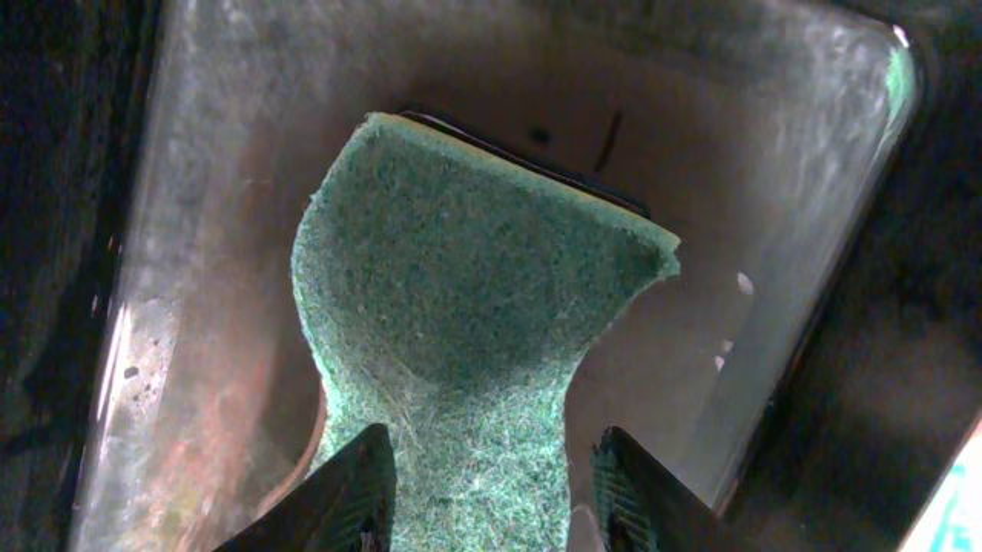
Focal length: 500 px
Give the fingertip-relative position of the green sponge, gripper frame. 0.4 cm left / 2.9 cm up / 2.1 cm forward
